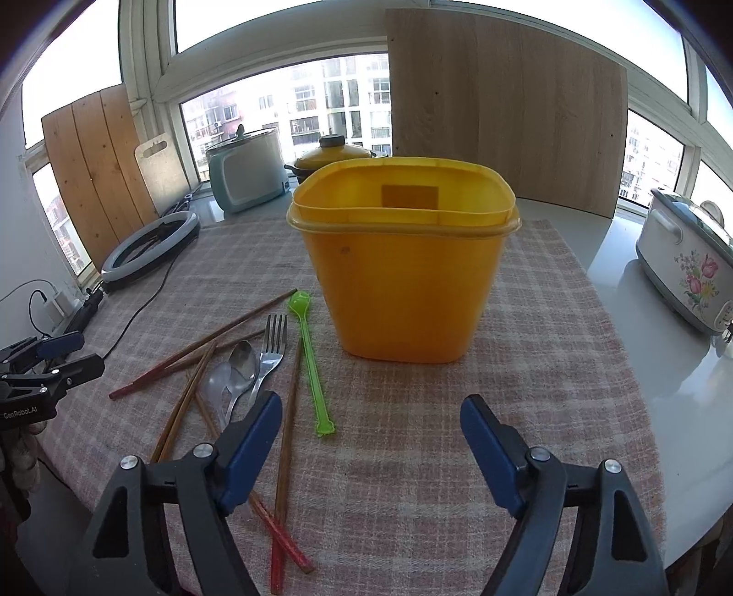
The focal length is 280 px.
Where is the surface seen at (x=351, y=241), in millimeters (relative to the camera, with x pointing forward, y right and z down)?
(148, -9, -42)

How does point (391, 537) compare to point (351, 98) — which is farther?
point (351, 98)

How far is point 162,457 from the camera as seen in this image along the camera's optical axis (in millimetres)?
177

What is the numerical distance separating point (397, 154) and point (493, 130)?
0.672 feet

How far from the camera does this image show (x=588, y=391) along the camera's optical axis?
195 millimetres

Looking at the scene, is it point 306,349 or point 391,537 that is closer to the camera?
point 391,537

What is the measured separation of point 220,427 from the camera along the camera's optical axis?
0.670 ft

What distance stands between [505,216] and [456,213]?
3.0cm

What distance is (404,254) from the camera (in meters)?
0.15

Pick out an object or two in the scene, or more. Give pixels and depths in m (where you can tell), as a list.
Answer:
- metal spoon (243, 362): 0.244 m
- open yellow container (403, 257): 0.151 m
- green plastic spoon (309, 358): 0.250 m
- clear plastic spoon (216, 385)
- metal fork (273, 349): 0.261 m
- flowered cooker (687, 266)

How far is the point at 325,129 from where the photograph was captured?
58.5 cm

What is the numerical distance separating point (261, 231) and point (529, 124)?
1.839 ft

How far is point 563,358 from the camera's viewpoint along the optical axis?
0.22 metres

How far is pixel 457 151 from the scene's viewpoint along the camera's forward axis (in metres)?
0.47

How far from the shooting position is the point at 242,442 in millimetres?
75

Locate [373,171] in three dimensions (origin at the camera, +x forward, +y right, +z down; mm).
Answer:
(218, 4, -126)

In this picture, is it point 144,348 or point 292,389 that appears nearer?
point 292,389

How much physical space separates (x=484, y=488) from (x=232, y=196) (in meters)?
0.59
